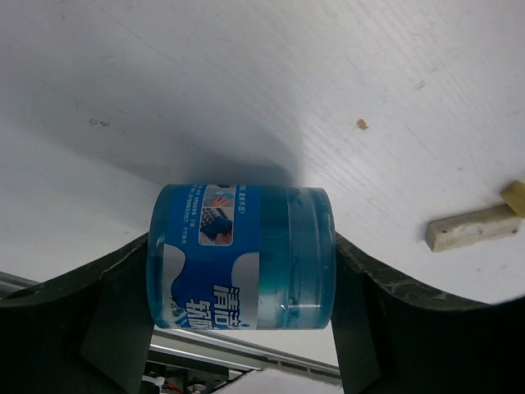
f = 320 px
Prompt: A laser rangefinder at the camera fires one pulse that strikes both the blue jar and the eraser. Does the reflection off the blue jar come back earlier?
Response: yes

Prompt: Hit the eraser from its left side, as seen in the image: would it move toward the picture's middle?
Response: no

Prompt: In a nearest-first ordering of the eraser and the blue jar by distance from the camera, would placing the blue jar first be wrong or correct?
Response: correct

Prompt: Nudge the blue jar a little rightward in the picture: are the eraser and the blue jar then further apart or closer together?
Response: closer together

